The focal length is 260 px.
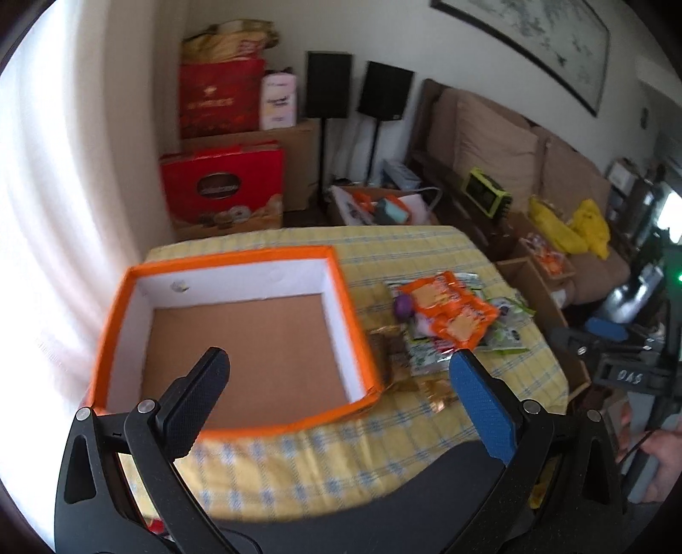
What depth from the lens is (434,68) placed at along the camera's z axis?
2.733 feet

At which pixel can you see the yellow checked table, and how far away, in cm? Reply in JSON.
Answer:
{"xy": [350, 443], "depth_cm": 20.7}

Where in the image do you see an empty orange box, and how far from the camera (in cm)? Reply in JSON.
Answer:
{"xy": [239, 341], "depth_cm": 27.3}

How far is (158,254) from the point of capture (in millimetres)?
356

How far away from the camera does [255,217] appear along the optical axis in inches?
26.43

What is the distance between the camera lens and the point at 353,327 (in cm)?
21.5

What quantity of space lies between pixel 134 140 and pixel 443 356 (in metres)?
0.571

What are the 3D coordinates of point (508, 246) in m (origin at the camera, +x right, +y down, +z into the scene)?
(0.446, -0.075, 0.589)

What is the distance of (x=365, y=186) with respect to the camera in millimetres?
1086

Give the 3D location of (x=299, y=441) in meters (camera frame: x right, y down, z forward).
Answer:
(-0.037, 0.153, 0.203)

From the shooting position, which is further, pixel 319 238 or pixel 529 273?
pixel 529 273

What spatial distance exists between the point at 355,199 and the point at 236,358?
681 millimetres

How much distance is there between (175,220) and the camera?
1.914 ft

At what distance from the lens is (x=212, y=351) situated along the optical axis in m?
0.095

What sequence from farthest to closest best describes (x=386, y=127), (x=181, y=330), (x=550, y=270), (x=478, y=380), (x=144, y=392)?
(x=386, y=127), (x=550, y=270), (x=181, y=330), (x=144, y=392), (x=478, y=380)

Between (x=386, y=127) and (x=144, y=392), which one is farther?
(x=386, y=127)

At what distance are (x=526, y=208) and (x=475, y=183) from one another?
583mm

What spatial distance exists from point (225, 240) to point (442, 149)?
952 millimetres

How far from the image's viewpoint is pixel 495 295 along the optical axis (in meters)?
0.378
